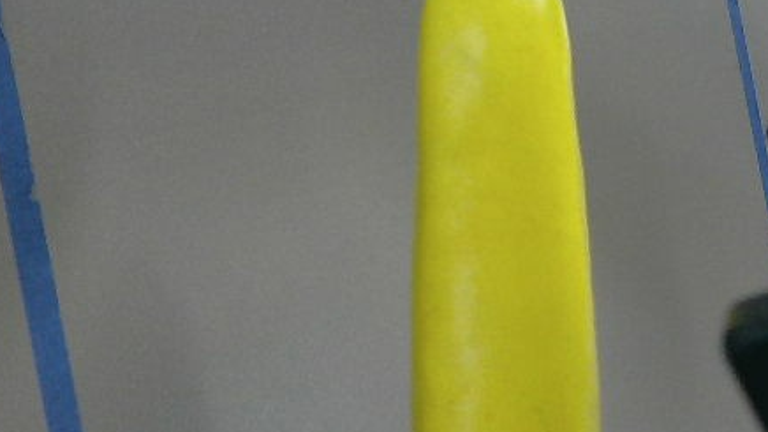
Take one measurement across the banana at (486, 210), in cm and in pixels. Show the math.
Physical size ≈ 3.7 cm
Opposite edges: (416, 210), (585, 210)
Size in the image = 585 - 416 = 169 px
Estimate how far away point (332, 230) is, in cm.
33.3
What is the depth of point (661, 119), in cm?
45.0
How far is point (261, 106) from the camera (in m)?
0.321
